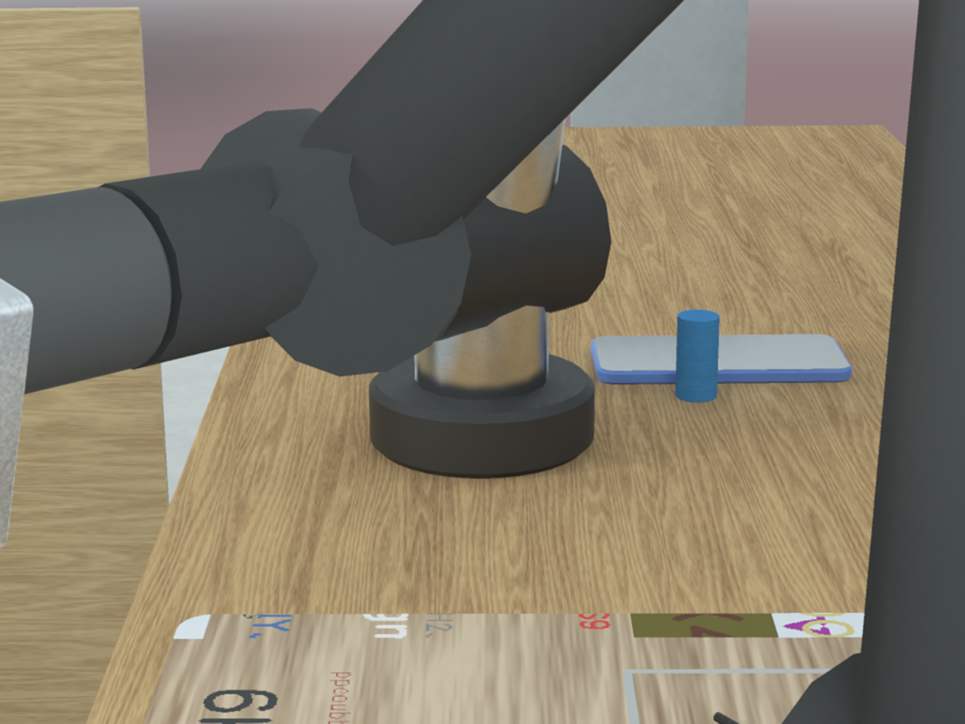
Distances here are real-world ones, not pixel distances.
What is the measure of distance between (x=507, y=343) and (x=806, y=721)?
0.530 metres

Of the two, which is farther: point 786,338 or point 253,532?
point 786,338

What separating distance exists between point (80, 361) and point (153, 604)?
0.428 m

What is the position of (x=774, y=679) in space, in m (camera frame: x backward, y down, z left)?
(-0.784, 0.127, -0.117)

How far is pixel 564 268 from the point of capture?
998 millimetres

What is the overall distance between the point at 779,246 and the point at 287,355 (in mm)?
422

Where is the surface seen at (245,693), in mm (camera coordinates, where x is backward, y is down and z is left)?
(-774, 131, 93)

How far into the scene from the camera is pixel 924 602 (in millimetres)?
437

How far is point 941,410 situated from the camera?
1.392 ft

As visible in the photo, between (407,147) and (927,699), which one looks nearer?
(927,699)

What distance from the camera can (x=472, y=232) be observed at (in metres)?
0.955

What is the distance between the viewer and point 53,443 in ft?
5.519

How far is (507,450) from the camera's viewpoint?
38.93 inches

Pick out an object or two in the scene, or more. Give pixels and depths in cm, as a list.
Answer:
- phone (732, 359): 115.5 cm

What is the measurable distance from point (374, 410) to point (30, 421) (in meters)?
0.733

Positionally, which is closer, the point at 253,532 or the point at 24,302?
the point at 24,302

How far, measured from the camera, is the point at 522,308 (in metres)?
0.998

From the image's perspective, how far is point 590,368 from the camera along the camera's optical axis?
1.166m
